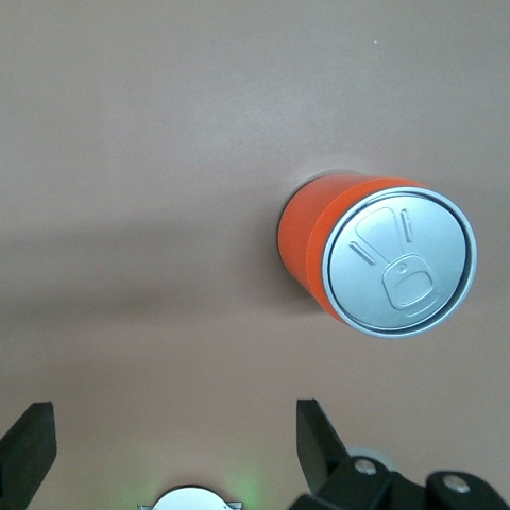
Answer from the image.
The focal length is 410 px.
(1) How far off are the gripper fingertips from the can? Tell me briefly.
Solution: roughly 333mm
